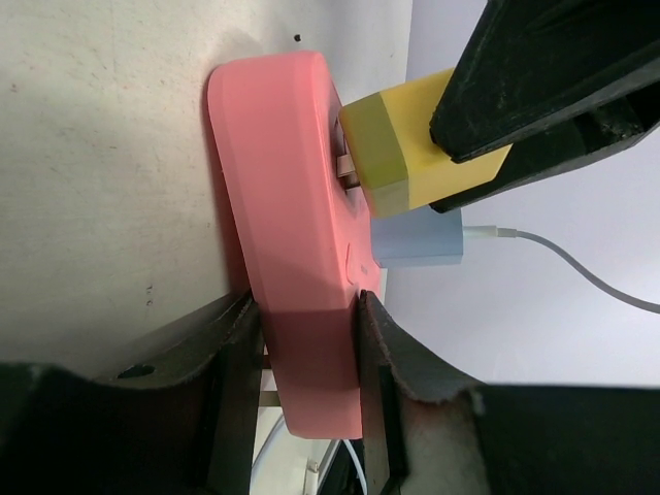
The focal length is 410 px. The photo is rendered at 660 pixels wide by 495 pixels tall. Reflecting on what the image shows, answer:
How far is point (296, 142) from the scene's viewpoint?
0.108m

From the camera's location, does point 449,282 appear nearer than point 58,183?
No

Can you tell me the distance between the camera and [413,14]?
0.571 m

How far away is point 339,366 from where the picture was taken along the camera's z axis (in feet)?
0.438

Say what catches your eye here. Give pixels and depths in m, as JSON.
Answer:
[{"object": "yellow plug", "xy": [398, 150], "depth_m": 0.112}]

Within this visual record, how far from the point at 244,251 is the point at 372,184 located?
1.68 inches

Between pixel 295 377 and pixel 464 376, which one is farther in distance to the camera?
pixel 295 377

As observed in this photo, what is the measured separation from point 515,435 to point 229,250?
115 mm

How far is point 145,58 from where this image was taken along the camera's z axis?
3.46 inches

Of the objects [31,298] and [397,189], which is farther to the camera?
[397,189]

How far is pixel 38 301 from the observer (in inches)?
2.79

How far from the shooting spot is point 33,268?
69 mm

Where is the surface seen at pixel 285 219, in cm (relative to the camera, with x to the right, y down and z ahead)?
(-1.2, -0.9, 11.6)

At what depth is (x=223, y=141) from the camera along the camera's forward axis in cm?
11.0

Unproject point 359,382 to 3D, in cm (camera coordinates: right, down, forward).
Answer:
(1.0, 4.5, 13.6)

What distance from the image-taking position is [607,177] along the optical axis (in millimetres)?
535

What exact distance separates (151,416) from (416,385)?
40 mm
